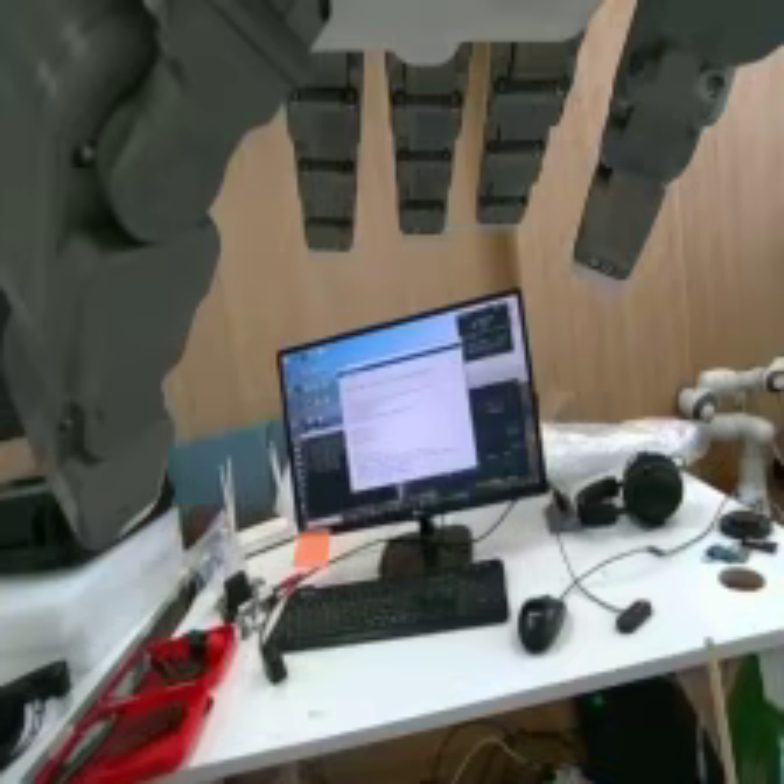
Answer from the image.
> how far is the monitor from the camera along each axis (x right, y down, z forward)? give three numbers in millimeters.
(52, 44, 1019)
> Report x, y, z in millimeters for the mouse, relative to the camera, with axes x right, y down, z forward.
(217, 263, 722)
